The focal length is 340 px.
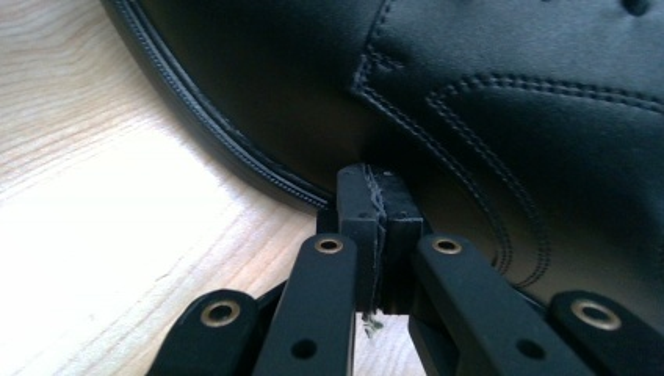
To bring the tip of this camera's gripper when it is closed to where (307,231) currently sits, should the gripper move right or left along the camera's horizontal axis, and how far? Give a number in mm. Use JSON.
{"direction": "left", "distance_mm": 18}

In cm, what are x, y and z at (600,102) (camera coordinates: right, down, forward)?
(5.5, -1.7, 6.9)

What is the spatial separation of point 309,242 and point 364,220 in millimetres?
14

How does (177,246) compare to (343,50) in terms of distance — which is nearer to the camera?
(343,50)

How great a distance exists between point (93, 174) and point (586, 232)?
0.462 feet

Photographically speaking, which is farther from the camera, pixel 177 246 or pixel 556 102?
pixel 177 246

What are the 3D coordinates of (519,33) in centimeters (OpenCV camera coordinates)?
(3.8, -3.2, 6.9)

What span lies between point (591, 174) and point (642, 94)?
18mm

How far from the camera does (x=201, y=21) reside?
87 mm

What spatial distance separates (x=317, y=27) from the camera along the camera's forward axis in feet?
0.254

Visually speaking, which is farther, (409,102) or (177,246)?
(177,246)

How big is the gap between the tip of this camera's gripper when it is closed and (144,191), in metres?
0.072

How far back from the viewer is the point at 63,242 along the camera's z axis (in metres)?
0.100

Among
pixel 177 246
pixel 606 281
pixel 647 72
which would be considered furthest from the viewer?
pixel 177 246

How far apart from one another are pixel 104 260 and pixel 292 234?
59 millimetres

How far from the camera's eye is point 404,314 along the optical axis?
0.088m

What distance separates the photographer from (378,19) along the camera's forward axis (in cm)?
7.4

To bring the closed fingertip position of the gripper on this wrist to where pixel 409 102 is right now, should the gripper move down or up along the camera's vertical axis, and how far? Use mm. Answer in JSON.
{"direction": "up", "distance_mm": 22}

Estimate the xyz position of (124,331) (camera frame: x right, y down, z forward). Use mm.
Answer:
(-61, 42, 99)

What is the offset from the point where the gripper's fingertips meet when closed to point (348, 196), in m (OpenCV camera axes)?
(-0.006, 0.000, -0.025)

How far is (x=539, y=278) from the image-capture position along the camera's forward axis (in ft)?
0.311

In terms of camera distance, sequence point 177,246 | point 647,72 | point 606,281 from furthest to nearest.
1. point 177,246
2. point 606,281
3. point 647,72

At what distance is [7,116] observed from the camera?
0.341ft

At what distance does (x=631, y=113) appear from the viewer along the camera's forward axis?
0.222ft

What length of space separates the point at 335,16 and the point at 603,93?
0.058 meters

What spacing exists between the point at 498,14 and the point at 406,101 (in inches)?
0.98

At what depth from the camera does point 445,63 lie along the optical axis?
0.074m
